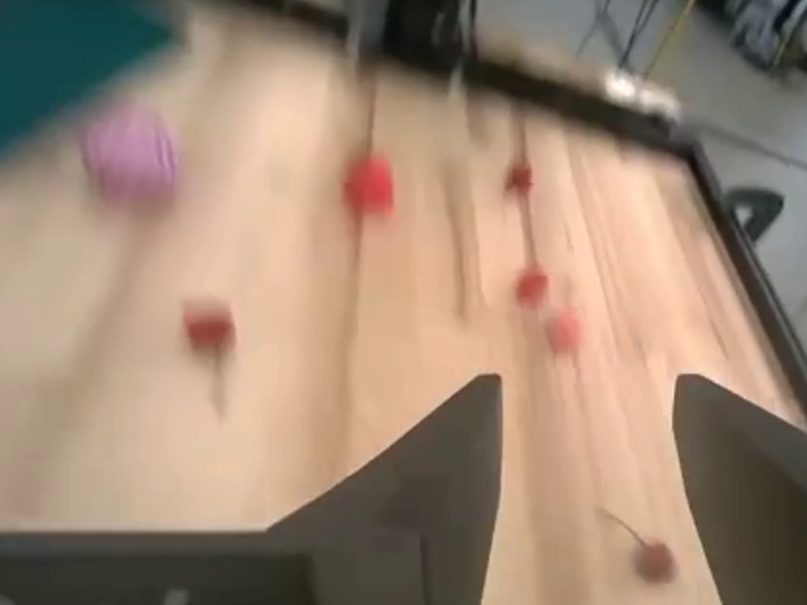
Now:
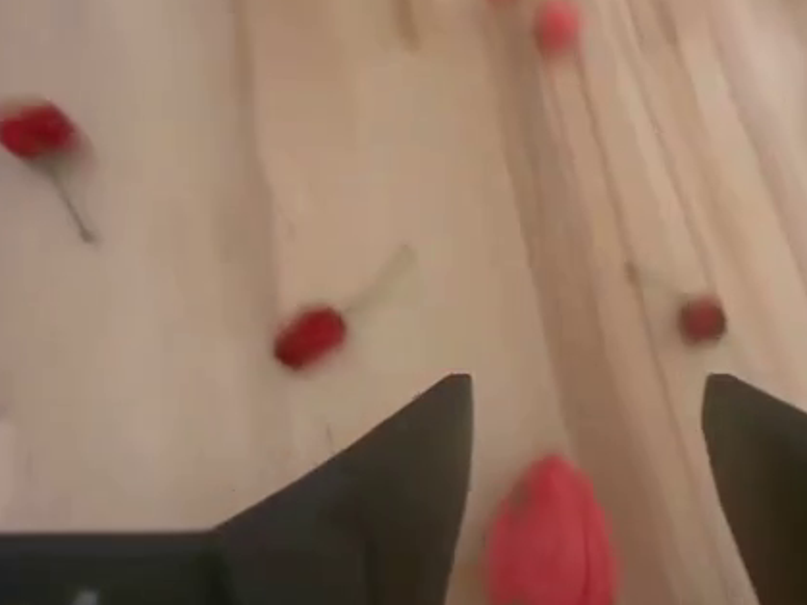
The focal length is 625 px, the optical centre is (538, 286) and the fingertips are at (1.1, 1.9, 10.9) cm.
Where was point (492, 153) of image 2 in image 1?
[509, 408]
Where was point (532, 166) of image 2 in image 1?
[536, 424]
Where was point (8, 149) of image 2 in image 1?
[190, 339]
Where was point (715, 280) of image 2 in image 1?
[665, 534]
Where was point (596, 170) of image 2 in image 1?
[581, 436]
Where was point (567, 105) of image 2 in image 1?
[566, 388]
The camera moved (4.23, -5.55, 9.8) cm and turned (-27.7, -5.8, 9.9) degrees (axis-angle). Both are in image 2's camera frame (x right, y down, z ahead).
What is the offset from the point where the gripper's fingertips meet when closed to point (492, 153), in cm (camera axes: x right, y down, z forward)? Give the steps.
In image 1: (509, 408)
Lens distortion: small
With the camera's turn undone = (509, 408) rotated by (27.7, 5.8, -9.9) degrees = (568, 98)
Parallax in x = 568 - 492 = 76 px
Pixels from centre = 568 - 538 = 30 px
Depth = (focal length * move right - pixels from centre * move ahead) / parallax = (625 * 4.23 - 30 * 9.8) / 76 = (2643.75 - 294) / 76 = 2349.75 / 76 = 30.9 cm
Right of the camera = (x - centre x) * depth / focal length = (492 - 538) * 30.9 / 625 = -2.3 cm
Down from the camera = (y - centre y) * depth / focal length = (153 - 286) * 30.9 / 625 = -6.6 cm
Offset = (right, down, depth) - fingertips = (-2.3, -6.6, 30.9) - (1.1, 1.9, 10.9) = (-3.4, -8.5, 20.0) cm
Between the fingers? no
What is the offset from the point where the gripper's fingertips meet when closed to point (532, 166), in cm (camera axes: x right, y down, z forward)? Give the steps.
In image 1: (536, 424)
Lens distortion: small
With the camera's turn undone = (536, 424) rotated by (27.7, 5.8, -9.9) degrees = (598, 109)
Parallax in x = 598 - 532 = 66 px
Pixels from centre = 598 - 538 = 60 px
Depth = (focal length * move right - pixels from centre * move ahead) / parallax = (625 * 4.23 - 60 * 9.8) / 66 = (2643.75 - 588) / 66 = 2055.75 / 66 = 31.1 cm
Right of the camera = (x - centre x) * depth / focal length = (532 - 538) * 31.1 / 625 = -0.3 cm
Down from the camera = (y - centre y) * depth / focal length = (166 - 286) * 31.1 / 625 = -6.0 cm
Offset = (right, down, depth) - fingertips = (-0.3, -6.0, 31.1) - (1.1, 1.9, 10.9) = (-1.4, -7.9, 20.2) cm
Between the fingers? no
